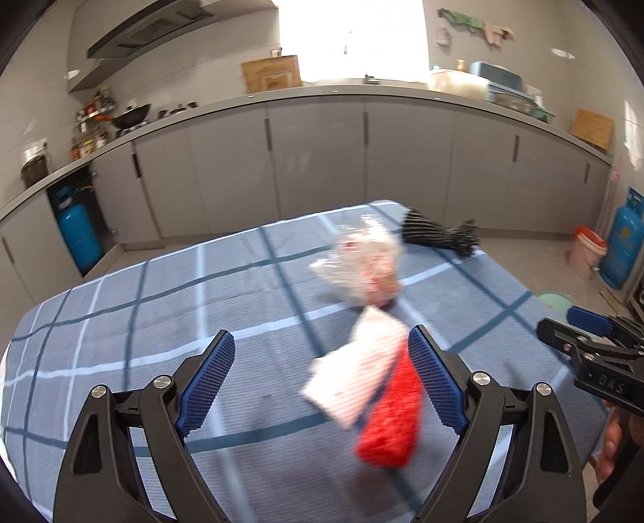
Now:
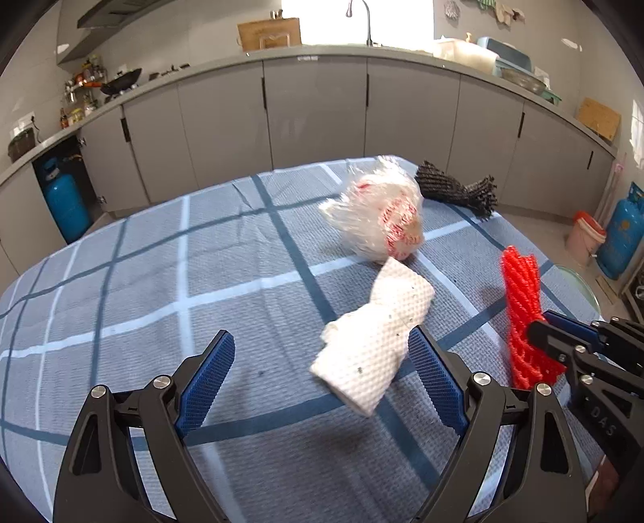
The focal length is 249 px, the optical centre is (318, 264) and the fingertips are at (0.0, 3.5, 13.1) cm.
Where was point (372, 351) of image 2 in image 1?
[349, 379]
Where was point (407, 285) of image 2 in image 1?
[381, 328]
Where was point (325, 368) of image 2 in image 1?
[312, 392]
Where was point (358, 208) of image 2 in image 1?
[345, 264]
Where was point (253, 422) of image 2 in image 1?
[257, 433]
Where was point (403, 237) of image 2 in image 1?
[382, 287]
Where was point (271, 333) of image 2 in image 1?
[274, 366]
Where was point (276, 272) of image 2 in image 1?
[278, 317]
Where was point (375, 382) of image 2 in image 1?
[351, 403]
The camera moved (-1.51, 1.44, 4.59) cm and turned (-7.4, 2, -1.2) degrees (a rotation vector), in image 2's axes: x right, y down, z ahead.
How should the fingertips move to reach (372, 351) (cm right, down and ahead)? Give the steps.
Match in image 1: (349, 379)
Lens distortion: small
Corrected for the turn = (349, 379) rotated by (7.4, -2, 1.2) degrees = (337, 342)
Shift in x = 337 - 372 = -35 px
Pixels from centre = 337 - 318 = 19 px
Depth = (focal length * move right - pixels from centre * move ahead) / shift = (249 * (-1.51) - 19 * 4.59) / (-35) = (-375.99 - 87.21) / (-35) = -463.2 / (-35) = 13.2 cm
Right of the camera ≈ 3.0 cm
Down from the camera ≈ 4.9 cm
From the fingertips = (right, down, depth) - fingertips = (3.0, 4.9, 13.2) - (0.0, 3.5, 13.1) = (3.0, 1.4, 0.1) cm
Between the fingers? maybe
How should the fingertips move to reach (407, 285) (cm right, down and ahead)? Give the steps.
Match in image 1: (381, 328)
Lens distortion: small
Corrected for the turn = (381, 328) rotated by (7.4, -2, 1.2) degrees = (369, 295)
Shift in x = 369 - 407 = -38 px
Pixels from centre = 369 - 318 = 51 px
Depth = (focal length * move right - pixels from centre * move ahead) / shift = (249 * (-1.51) - 51 * 4.59) / (-38) = (-375.99 - 234.09) / (-38) = -610.08 / (-38) = 16.1 cm
Right of the camera ≈ 6.0 cm
Down from the camera ≈ 1.5 cm
From the fingertips = (right, down, depth) - fingertips = (6.0, 1.5, 16.1) - (0.0, 3.5, 13.1) = (6.0, -2.0, 3.0) cm
Between the fingers? no
